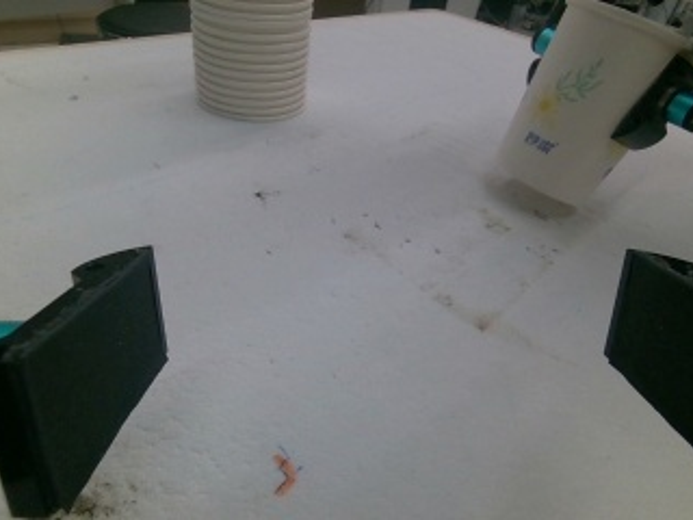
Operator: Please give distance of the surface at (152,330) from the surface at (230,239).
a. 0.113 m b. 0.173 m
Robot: a. 0.113 m
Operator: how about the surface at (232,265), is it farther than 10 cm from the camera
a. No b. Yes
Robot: b. Yes
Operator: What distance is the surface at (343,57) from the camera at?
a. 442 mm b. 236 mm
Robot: a. 442 mm
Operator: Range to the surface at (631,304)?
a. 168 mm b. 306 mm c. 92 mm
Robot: c. 92 mm
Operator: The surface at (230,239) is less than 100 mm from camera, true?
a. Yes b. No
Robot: b. No
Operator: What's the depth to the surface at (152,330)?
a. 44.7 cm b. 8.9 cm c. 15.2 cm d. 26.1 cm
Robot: b. 8.9 cm
